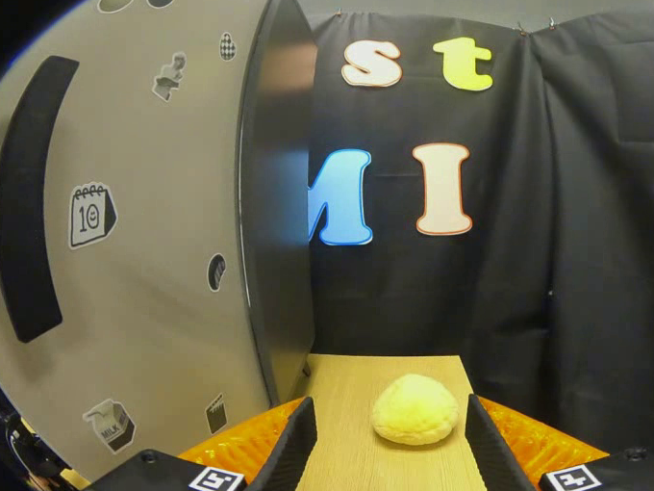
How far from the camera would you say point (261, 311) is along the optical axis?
0.39 meters

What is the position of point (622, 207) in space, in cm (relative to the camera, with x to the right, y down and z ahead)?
(65.3, -12.7, 44.4)

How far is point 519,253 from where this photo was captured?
0.74 metres

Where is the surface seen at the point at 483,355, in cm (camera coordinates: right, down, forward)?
(48.5, 39.4, 81.1)

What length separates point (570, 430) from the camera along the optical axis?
45.8 centimetres

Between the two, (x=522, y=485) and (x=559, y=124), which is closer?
(x=522, y=485)

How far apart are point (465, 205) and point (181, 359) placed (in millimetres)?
806

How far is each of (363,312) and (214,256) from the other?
629 millimetres

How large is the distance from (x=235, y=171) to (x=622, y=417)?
964 millimetres

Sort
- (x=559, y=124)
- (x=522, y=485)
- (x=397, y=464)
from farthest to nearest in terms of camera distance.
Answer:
1. (x=559, y=124)
2. (x=397, y=464)
3. (x=522, y=485)

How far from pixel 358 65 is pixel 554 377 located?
3.863ft

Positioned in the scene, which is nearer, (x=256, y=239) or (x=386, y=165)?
(x=256, y=239)

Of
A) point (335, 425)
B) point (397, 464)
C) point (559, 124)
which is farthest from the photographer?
point (559, 124)

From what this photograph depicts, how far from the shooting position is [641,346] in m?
0.36

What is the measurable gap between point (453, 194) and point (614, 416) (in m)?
0.82

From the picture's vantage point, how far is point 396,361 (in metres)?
0.73

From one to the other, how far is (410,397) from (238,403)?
0.929 ft

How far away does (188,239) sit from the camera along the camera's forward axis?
0.28m

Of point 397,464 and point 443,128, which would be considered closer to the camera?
point 397,464

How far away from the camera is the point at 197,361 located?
0.27m

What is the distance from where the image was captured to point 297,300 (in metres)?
0.57

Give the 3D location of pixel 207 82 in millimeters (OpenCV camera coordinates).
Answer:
(-137, -197, 265)

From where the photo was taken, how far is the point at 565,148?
23.62 inches
